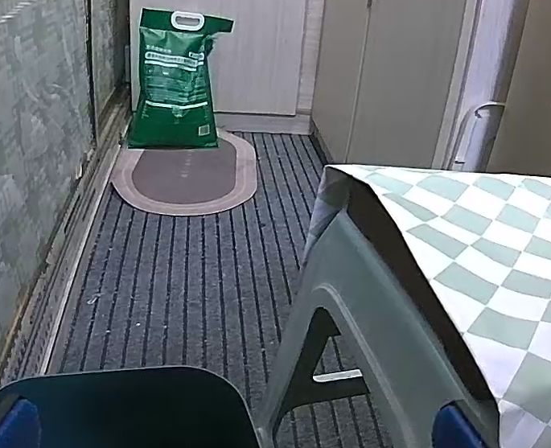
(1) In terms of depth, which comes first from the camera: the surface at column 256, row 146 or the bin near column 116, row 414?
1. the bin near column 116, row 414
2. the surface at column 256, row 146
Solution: 1.
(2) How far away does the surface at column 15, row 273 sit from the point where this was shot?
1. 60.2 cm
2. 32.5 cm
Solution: 1.
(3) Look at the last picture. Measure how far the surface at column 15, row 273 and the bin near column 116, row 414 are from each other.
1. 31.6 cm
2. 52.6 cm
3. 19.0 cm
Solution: 1.
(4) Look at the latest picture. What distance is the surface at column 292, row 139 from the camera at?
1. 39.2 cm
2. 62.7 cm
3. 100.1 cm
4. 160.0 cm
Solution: 4.
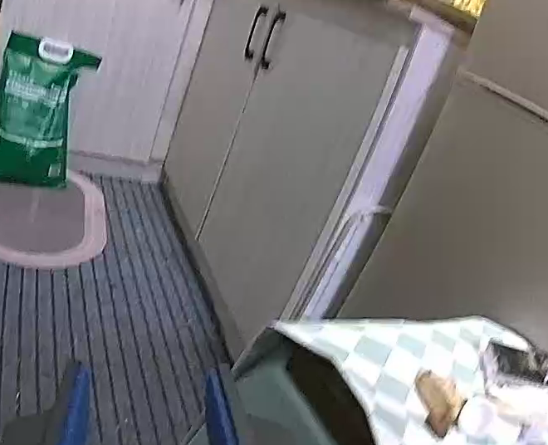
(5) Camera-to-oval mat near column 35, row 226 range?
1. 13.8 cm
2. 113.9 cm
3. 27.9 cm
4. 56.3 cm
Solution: 2.
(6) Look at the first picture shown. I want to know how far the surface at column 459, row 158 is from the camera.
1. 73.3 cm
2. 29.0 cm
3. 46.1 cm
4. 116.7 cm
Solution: 1.
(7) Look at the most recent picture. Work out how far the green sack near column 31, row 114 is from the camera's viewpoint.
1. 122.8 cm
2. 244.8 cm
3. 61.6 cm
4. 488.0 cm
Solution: 1.
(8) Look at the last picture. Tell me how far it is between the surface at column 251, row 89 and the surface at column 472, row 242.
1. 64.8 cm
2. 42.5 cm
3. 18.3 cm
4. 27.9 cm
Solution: 1.
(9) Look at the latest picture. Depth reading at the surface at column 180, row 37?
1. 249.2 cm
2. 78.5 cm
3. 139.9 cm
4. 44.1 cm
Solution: 3.
